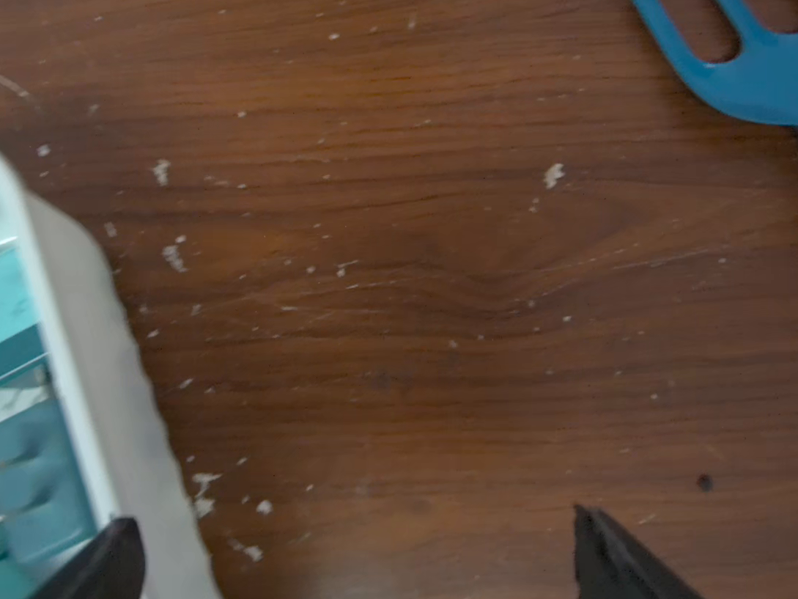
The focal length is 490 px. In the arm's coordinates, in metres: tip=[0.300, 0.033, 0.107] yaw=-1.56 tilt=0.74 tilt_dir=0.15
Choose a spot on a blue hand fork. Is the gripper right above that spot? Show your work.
Blue hand fork: pixel (791, 67)
Going straight down, the gripper lands at: (363, 483)
Gap right in the image ~ 0.168 m
Gap up in the image ~ 0.145 m
Image right, in the arm's axes = (cos(yaw), sin(yaw)) = (cos(-1.56), sin(-1.56)) = (0.011, -1.000)
Image up, in the arm's axes = (-sin(yaw), cos(yaw)) = (1.000, 0.011)
Move = gap right * image right + gap up * image up = 0.168 * (0.011, -1.000) + 0.145 * (1.000, 0.011) = (0.147, -0.166) m
New position = tip + move = (0.300, 0.033) + (0.147, -0.166) = (0.447, -0.133) m
Distance to move = sqrt(0.147**2 + (-0.166)**2) = 0.222 m
Lined up (within 0.02 m)? 0.222 >= 0.02, so no
